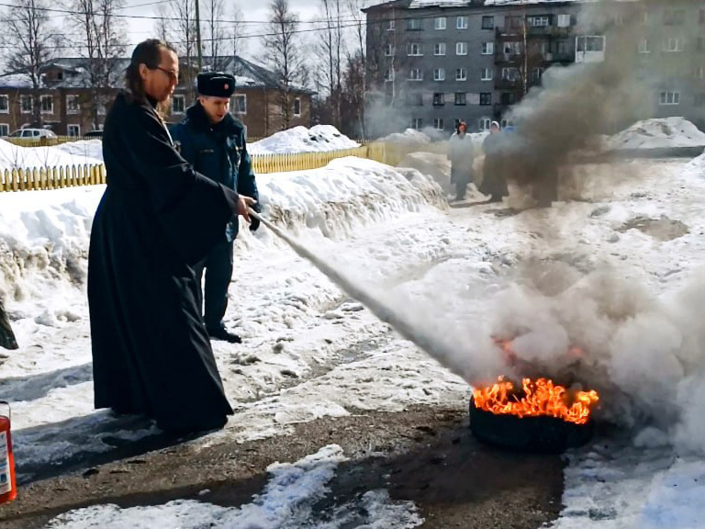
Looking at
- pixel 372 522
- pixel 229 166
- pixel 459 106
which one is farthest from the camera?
pixel 459 106

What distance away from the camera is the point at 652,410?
4.43 m

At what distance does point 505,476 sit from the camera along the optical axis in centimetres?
396

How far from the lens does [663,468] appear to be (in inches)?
153

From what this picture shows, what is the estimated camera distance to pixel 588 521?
3393mm

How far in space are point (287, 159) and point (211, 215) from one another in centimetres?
1465

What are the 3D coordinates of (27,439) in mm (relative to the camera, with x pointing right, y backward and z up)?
(-1996, -4755, -1073)

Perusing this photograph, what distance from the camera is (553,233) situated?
11014mm

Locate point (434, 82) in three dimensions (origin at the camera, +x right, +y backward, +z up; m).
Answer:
(3.32, -30.82, 7.36)

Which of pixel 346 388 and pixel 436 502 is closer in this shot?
pixel 436 502

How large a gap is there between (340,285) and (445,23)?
1420 cm

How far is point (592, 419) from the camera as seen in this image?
4.38m

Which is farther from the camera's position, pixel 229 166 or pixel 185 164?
pixel 229 166

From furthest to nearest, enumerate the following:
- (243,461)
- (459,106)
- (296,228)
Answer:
(459,106), (296,228), (243,461)

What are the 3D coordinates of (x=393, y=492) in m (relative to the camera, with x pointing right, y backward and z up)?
(0.21, -3.84, -1.15)

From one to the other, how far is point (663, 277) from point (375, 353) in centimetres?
449

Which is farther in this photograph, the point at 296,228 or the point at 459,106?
the point at 459,106

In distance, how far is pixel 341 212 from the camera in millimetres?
13848

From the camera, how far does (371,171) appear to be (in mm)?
17292

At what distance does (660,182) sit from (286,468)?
15709 mm

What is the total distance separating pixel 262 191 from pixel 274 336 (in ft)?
19.2

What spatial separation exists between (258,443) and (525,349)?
1696mm

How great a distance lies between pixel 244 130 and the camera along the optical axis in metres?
6.87
